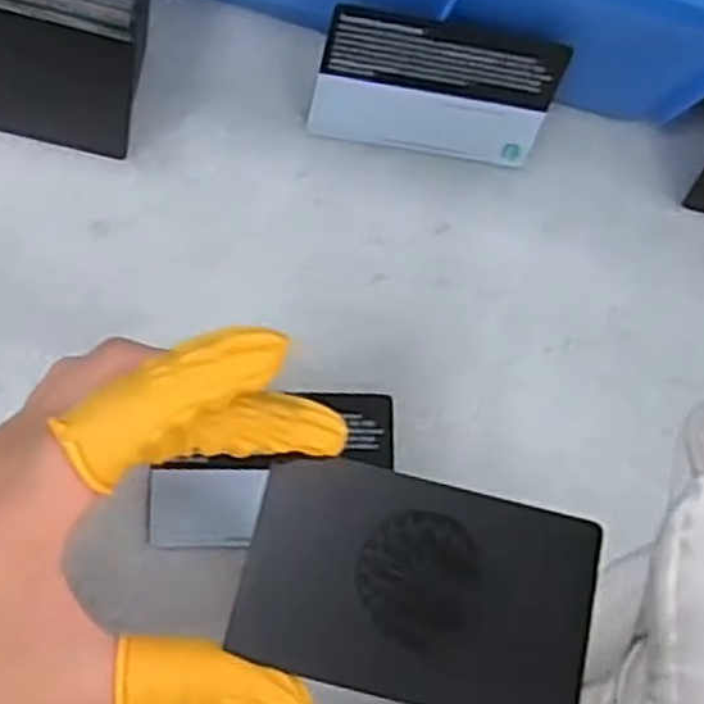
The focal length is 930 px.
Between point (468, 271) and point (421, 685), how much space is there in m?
0.173

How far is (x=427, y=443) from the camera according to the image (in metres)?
0.339

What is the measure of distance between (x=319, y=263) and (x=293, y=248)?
0.038 feet

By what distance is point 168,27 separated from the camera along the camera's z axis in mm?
339

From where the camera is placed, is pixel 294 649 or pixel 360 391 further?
pixel 360 391

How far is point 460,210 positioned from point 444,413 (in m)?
0.078

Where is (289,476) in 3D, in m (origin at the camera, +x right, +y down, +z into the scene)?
(-0.016, 0.032, 0.239)

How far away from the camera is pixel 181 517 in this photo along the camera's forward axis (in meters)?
0.318

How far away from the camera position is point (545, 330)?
0.359 m

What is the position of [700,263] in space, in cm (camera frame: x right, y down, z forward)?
(13.7, -3.5, 37.2)

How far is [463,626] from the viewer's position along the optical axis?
0.228 metres

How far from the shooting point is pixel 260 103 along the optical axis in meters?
0.344

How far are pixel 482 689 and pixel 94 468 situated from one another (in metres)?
0.105

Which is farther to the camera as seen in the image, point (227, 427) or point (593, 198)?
point (593, 198)

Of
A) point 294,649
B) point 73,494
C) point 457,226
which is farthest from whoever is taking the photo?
point 457,226

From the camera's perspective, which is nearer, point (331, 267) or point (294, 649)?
point (294, 649)

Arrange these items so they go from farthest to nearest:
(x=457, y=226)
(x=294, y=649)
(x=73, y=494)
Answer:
(x=457, y=226), (x=294, y=649), (x=73, y=494)

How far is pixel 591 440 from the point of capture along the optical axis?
1.148ft

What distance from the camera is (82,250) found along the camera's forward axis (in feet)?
1.072

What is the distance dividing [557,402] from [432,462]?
54 mm

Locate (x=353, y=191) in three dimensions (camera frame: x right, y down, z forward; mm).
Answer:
(0, -60, 347)

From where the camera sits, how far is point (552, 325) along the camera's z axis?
1.180 ft

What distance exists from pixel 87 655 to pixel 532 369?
0.201 m
